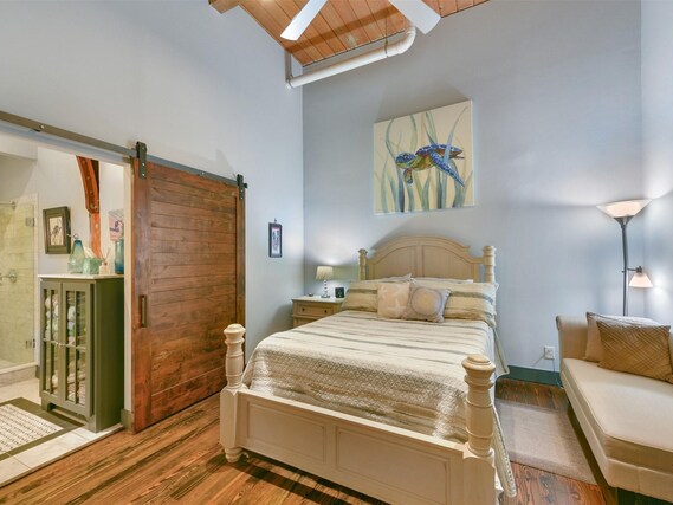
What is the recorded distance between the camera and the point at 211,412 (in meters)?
2.55

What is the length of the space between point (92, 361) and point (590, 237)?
429 cm

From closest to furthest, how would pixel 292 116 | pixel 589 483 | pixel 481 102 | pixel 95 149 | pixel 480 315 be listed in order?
pixel 589 483
pixel 95 149
pixel 480 315
pixel 481 102
pixel 292 116

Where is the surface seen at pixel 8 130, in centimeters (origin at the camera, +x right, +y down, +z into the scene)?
(-182, -68, 175)

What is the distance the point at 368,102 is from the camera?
3.85 meters

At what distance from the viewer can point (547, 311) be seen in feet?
9.37

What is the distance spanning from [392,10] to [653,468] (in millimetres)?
4119

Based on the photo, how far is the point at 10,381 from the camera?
10.4 feet

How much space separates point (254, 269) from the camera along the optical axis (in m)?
3.44

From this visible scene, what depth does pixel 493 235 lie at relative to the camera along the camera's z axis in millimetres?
3111

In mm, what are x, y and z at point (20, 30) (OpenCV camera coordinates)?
(-1804, -1275, 1798)

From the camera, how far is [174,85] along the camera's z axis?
2613 mm

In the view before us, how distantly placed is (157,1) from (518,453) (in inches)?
168

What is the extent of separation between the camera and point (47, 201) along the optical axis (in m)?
3.44

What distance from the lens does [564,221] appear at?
9.19 ft

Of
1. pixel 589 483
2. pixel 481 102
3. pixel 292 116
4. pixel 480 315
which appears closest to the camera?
pixel 589 483

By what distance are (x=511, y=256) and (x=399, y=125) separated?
77.9 inches

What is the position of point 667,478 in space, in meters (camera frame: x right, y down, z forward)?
(1.39, 0.95, 1.18)

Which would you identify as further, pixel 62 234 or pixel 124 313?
pixel 62 234

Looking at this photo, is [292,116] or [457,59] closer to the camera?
[457,59]

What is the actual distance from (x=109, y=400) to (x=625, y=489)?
3142 mm

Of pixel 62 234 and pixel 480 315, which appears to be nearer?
pixel 480 315

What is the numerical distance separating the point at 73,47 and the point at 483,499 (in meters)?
3.38
